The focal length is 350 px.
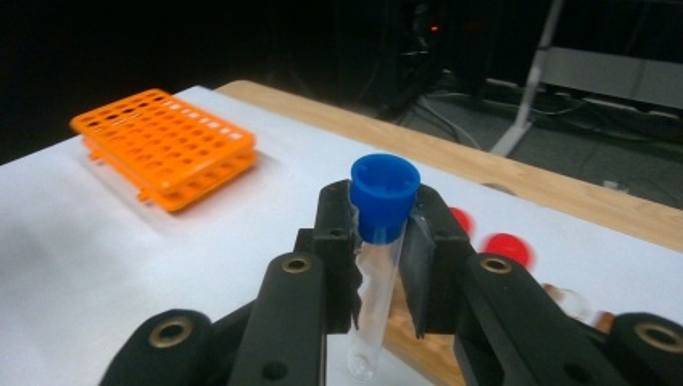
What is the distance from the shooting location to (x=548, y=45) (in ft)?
4.556

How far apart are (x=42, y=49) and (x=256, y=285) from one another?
1048mm

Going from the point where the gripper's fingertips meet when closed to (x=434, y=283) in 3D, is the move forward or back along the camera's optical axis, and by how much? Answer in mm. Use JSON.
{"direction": "back", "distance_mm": 37}

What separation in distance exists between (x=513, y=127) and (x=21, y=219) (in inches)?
67.70

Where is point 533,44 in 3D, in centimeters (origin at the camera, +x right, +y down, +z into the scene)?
(99.4, -76.4, 178.8)

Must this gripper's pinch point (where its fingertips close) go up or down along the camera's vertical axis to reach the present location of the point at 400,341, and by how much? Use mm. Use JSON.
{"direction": "down", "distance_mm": 97}

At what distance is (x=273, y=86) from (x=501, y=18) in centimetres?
103.5

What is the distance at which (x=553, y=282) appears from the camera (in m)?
0.289

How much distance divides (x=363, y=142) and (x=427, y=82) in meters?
1.661

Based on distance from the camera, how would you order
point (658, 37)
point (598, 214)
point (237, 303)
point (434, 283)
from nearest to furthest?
point (434, 283), point (237, 303), point (598, 214), point (658, 37)

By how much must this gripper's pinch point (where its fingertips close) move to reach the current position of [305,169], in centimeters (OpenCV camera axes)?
(-5.2, -3.4, 31.7)

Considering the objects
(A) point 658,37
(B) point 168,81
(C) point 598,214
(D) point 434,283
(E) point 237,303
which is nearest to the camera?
(D) point 434,283

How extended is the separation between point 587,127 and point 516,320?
198.0 centimetres

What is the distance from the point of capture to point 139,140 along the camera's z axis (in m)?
0.408

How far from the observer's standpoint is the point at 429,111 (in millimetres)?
1853

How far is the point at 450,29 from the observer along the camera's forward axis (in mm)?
1911

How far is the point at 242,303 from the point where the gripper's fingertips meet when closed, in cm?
21.5

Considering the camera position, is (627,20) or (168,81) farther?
(627,20)

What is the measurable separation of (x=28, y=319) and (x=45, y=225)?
12.5cm

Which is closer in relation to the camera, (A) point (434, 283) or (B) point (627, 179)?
(A) point (434, 283)

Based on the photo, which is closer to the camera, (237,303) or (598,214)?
(237,303)

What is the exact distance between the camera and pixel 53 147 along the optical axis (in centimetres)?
50.1

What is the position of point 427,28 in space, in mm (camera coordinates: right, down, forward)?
(482, -914, 1935)

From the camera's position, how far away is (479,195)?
0.377m

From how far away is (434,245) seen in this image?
7.2 centimetres

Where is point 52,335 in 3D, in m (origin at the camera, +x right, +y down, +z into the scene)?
(-0.227, 0.113, 0.273)

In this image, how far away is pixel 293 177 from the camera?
41.9cm
